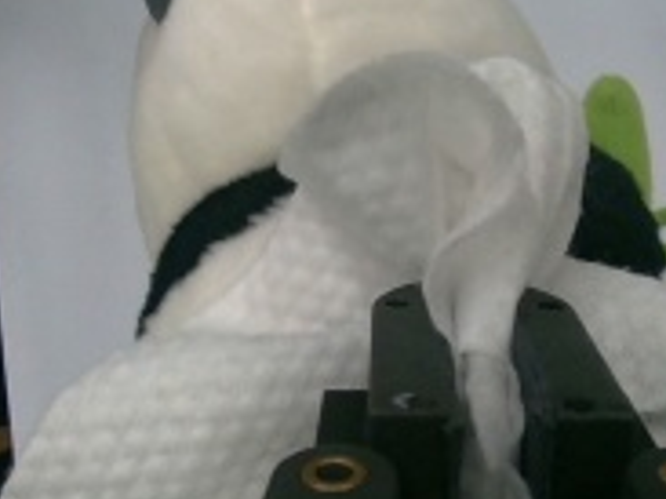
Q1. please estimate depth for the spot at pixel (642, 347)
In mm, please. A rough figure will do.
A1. Approx. 105 millimeters.

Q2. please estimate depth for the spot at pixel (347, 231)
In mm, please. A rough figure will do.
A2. Approx. 117 millimeters.

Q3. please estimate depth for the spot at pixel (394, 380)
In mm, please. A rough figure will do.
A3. Approx. 81 millimeters.

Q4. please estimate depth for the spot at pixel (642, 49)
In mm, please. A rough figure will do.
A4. Approx. 351 millimeters.

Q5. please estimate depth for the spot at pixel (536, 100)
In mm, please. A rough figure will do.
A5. Approx. 100 millimeters.

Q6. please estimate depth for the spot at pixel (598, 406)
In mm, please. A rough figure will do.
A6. Approx. 75 millimeters.

